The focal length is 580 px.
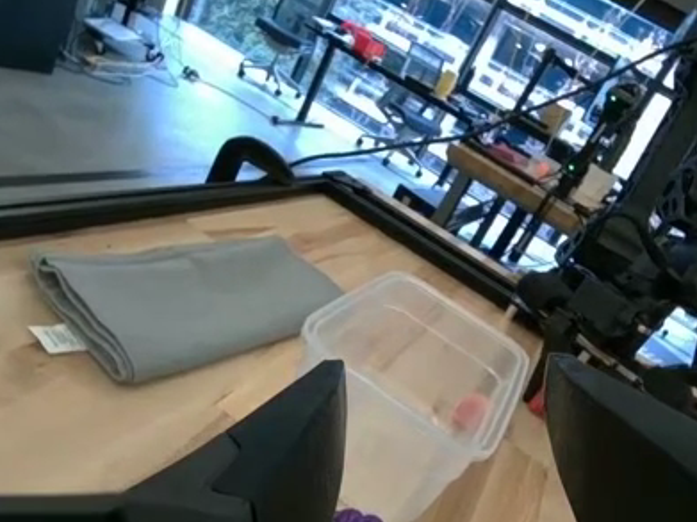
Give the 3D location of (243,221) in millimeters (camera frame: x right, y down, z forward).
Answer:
(-108, -40, 614)

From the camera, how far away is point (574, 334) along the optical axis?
1.732 ft

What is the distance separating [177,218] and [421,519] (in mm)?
351

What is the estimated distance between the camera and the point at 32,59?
308.2 centimetres

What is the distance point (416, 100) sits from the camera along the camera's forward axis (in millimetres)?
3797

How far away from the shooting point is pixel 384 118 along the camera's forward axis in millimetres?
3961

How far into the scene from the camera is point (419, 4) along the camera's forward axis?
3.844m

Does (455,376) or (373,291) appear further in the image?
(455,376)

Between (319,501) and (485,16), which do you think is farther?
(485,16)

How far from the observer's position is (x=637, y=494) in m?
0.069

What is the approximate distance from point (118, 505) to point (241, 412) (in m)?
0.335

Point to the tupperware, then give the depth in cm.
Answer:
[410, 375], 46.7 cm

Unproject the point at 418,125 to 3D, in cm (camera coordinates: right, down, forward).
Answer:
(46.9, -89.6, 384.5)

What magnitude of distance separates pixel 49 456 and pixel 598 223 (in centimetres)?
59.6

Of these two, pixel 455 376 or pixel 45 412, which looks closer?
pixel 45 412

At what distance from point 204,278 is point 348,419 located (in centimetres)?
19.7

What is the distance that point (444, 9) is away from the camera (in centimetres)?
379.1

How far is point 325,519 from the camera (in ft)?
0.284
